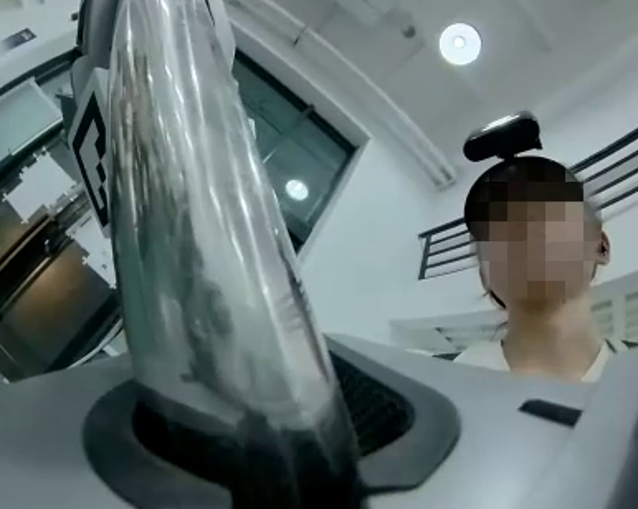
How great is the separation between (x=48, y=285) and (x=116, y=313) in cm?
60.5

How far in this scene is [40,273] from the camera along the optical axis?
1.23 m

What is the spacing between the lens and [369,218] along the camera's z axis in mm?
2947

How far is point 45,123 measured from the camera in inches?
52.31

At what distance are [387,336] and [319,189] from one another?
77.28 inches

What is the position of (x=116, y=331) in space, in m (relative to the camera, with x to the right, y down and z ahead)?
(-1.493, 0.653, 1.525)

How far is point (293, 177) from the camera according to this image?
3066 mm

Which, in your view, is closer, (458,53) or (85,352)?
(85,352)

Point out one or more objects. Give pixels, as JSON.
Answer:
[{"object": "tube", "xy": [189, 157]}]

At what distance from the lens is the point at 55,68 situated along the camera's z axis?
1384 mm

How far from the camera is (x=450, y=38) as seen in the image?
2454mm

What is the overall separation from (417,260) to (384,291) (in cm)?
82.4

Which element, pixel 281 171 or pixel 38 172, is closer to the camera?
pixel 38 172

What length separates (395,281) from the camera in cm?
293.6

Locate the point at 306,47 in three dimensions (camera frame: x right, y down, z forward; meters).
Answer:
(-0.060, -3.015, 2.939)

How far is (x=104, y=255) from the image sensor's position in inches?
61.85

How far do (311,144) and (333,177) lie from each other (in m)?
0.58

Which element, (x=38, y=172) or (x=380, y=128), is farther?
(x=380, y=128)
